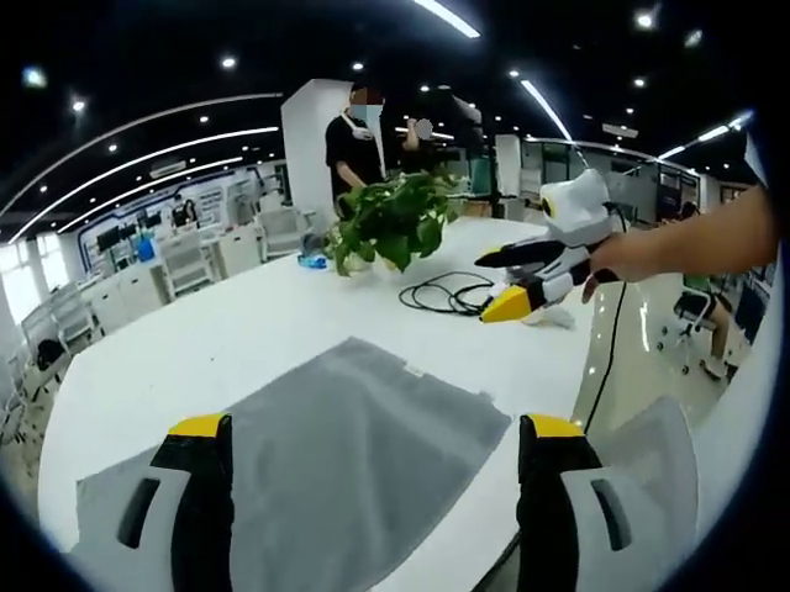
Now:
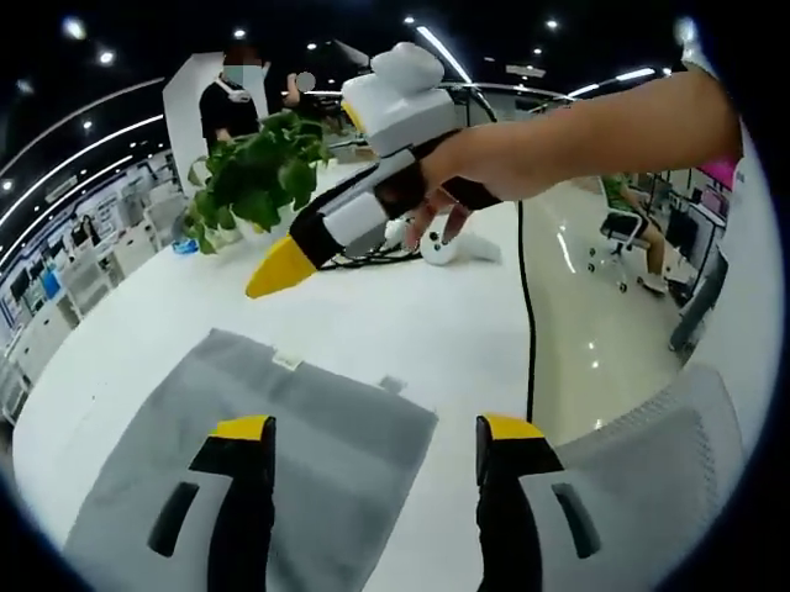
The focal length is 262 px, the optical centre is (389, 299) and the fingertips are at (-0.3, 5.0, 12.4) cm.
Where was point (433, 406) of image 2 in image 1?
[511, 413]
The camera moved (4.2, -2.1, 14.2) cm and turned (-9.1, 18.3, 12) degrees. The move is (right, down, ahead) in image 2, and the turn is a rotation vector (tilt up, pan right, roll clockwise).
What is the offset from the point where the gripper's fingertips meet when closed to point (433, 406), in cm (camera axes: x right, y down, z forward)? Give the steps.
In image 1: (511, 413)
Lens distortion: too large to triangulate
Depth by eye ≈ 22.9 cm
Right of the camera ≈ 4.2 cm
Down from the camera ≈ 10.1 cm
From the fingertips = (right, down, depth) - fingertips = (4.2, 10.1, 22.9) - (-0.3, 5.0, 12.4) = (4.5, 5.1, 10.5) cm
Between the fingers? no
